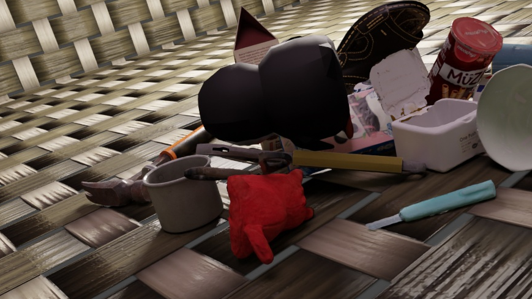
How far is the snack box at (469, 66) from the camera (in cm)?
76.4
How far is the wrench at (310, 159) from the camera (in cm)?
67.3
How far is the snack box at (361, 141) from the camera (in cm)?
76.3
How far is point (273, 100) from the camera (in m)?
0.620
